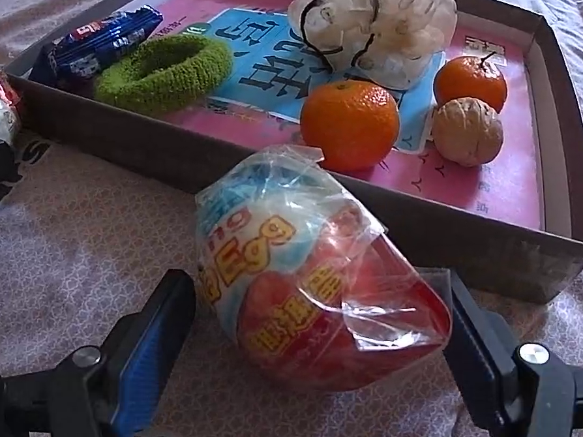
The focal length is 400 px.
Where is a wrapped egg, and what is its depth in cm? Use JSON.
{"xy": [317, 287], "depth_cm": 8.4}
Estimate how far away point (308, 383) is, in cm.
8.6
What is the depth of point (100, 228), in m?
0.144
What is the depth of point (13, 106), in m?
0.154
